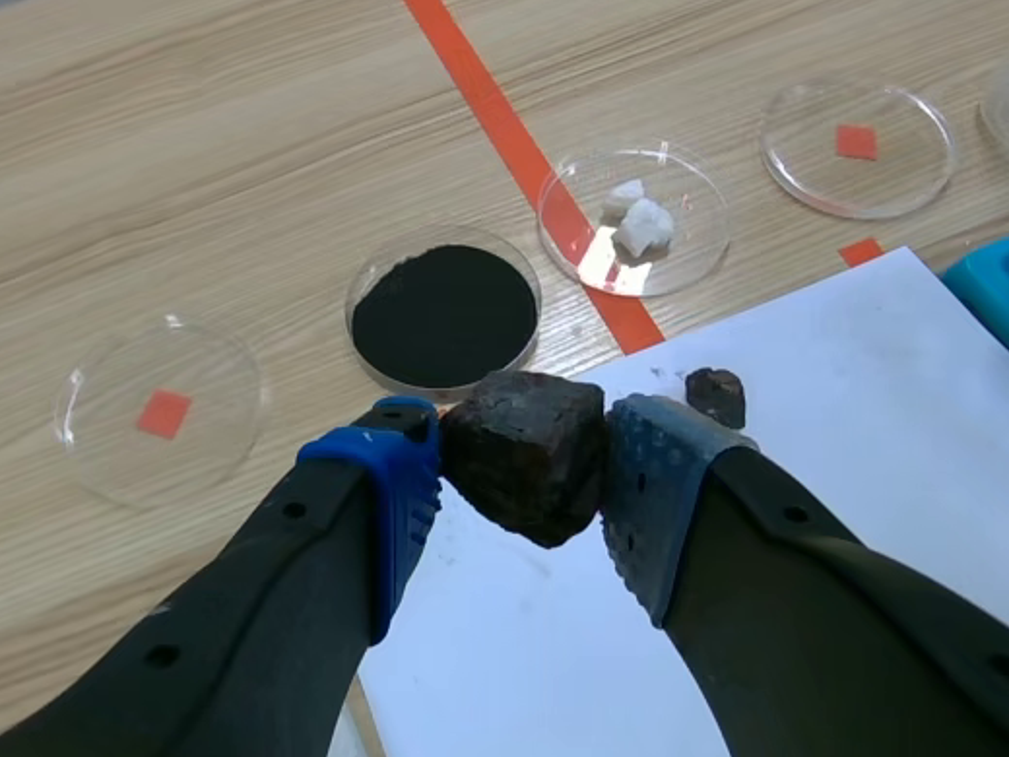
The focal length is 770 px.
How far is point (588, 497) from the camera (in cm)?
15.0
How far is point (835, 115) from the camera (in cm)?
38.7
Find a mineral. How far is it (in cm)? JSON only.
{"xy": [528, 447], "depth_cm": 14.0}
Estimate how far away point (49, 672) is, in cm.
29.2
